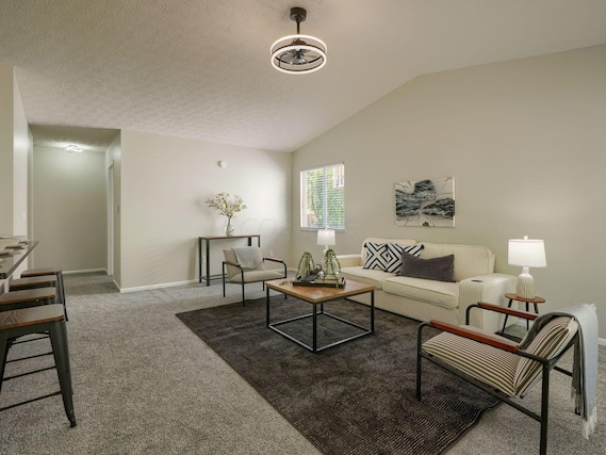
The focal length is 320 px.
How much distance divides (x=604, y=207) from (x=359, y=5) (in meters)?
2.90

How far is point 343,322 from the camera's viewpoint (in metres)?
3.62

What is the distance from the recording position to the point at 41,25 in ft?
8.58

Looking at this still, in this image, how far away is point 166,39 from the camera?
3031 mm

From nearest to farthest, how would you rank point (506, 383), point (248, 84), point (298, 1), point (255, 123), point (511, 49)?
point (506, 383) < point (298, 1) < point (511, 49) < point (248, 84) < point (255, 123)

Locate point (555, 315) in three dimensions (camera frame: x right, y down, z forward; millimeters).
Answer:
(1337, 470, 1759)

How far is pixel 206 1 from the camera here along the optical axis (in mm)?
2638

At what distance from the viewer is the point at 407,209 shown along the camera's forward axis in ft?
15.3

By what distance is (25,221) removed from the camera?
3.86 metres

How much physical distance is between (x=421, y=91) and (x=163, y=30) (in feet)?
10.8

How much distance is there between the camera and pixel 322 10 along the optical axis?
9.34 feet

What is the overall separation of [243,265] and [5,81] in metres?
3.35

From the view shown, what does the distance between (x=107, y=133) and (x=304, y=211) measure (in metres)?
3.80

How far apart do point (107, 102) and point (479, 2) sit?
4201 mm

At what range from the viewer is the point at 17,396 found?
2.08m

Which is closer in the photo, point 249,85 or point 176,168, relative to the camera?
point 249,85

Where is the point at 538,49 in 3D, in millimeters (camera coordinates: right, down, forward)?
(2334, -1770, 3285)

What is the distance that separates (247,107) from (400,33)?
89.3 inches

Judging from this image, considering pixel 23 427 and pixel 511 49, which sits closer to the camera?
pixel 23 427

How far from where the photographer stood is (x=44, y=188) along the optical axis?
602 centimetres

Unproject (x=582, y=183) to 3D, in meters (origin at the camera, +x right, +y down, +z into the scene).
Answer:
(2.68, -0.42, 3.20)

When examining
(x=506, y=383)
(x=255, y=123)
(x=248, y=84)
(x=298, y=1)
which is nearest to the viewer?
(x=506, y=383)
